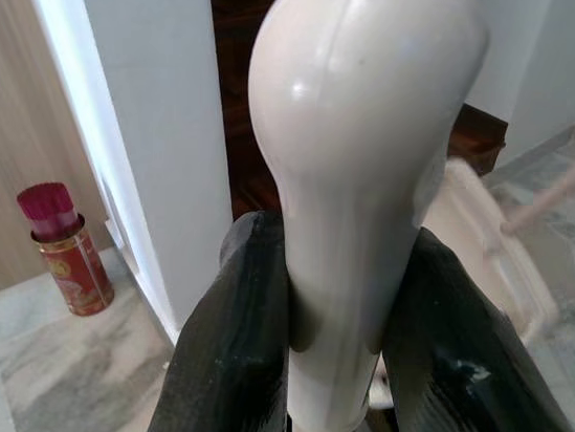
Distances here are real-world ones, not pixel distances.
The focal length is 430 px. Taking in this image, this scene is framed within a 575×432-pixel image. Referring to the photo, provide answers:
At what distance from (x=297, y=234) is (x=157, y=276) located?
30.05 inches

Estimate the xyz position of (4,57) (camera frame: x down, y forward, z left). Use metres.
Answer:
(-0.306, 0.829, 0.544)

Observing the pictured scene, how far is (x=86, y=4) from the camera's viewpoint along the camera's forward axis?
46.7 centimetres

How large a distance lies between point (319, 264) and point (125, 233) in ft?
3.00

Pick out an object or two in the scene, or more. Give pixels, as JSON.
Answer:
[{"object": "broom handle", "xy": [356, 165]}]

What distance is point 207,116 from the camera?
0.63 m

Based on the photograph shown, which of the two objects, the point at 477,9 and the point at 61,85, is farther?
the point at 61,85

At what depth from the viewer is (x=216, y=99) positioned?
618 mm

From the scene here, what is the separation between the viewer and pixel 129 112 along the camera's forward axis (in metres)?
0.56

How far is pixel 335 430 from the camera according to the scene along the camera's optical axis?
0.11m

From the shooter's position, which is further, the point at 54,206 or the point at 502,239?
the point at 54,206

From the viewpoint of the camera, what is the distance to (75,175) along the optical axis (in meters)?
1.02

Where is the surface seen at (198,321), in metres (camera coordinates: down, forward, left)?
(0.015, 0.063, 0.013)

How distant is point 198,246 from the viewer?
0.76m

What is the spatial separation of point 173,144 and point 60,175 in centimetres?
53.0

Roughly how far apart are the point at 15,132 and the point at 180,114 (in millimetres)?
519

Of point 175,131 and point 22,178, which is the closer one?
point 175,131

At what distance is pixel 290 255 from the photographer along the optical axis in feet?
0.23
